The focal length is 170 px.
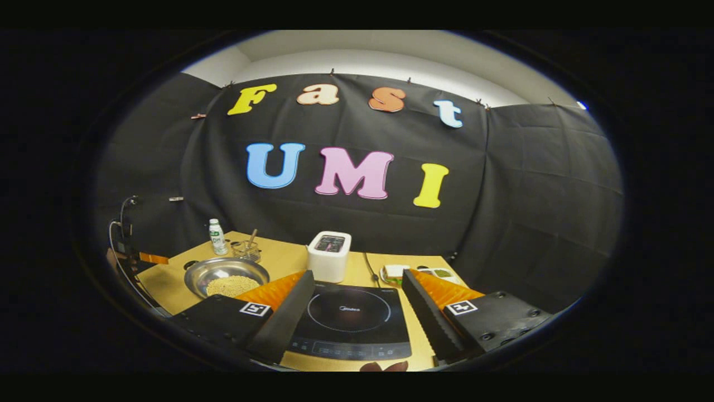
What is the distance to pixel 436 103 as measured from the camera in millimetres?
637

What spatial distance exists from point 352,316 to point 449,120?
3.491ft

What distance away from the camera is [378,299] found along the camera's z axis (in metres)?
0.407

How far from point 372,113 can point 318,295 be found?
0.868m

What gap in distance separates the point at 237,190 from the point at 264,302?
0.960m

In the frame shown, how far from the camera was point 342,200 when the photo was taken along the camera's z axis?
31.46 inches

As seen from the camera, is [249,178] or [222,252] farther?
[249,178]

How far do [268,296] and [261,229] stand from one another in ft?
2.935

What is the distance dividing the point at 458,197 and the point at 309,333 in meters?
0.944

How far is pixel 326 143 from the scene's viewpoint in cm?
72.3

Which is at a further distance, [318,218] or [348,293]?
[318,218]

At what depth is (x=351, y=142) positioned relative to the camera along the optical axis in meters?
0.720

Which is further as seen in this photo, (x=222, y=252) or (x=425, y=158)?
(x=425, y=158)

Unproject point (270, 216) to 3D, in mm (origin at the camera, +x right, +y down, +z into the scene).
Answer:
(-464, 15, 820)

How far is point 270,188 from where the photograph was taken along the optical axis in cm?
77.9

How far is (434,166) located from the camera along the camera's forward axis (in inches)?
29.58

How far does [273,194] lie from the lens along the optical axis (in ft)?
2.577

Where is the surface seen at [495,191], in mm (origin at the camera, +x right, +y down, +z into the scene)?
(786, -151, 692)

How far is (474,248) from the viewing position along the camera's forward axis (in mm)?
795

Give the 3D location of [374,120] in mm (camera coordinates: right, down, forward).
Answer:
(80, -508, 685)

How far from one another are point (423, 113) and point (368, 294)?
93.9 centimetres
